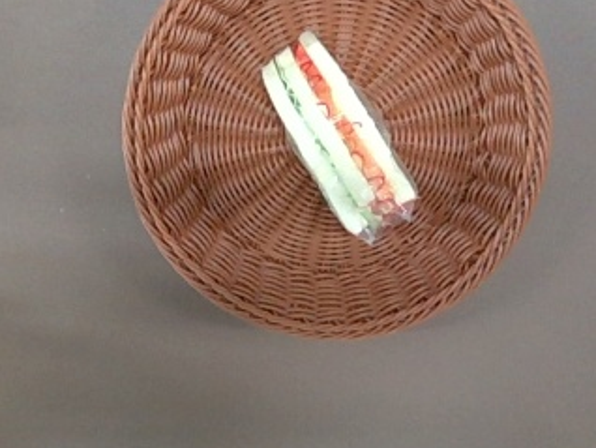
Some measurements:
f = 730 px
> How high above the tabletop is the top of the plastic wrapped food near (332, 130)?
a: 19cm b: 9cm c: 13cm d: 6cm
c
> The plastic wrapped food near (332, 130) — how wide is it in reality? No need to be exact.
5cm
